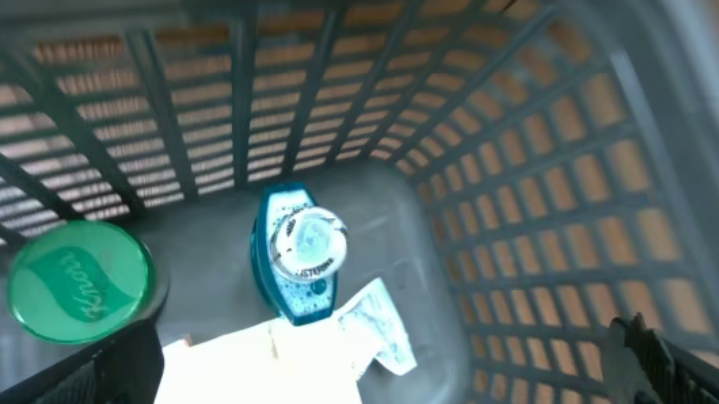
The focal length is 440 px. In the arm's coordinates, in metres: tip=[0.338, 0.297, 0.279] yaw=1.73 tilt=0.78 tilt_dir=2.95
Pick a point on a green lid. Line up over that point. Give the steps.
Green lid: pixel (80, 282)
Spot straight below the gripper: (294, 322)
Error right in the image ≈ -0.107 m
Error up in the image ≈ 0.018 m
Image right, in the arm's axes = (cos(yaw), sin(yaw)) = (cos(1.73), sin(1.73)) = (-0.159, 0.987)
Image up, in the arm's axes = (-sin(yaw), cos(yaw)) = (-0.987, -0.159)
Move = error right × image right + error up × image up = -0.107 × (-0.159, 0.987) + 0.018 × (-0.987, -0.159) = (-0.001, -0.108) m
Goal = tip + move = (0.338, 0.297) + (-0.001, -0.108) = (0.337, 0.189) m
Distance to move = √((-0.001)² + (-0.108)²) = 0.108 m
Lined up before moving (within 0.02 m)? 0.108 ≥ 0.02, so no
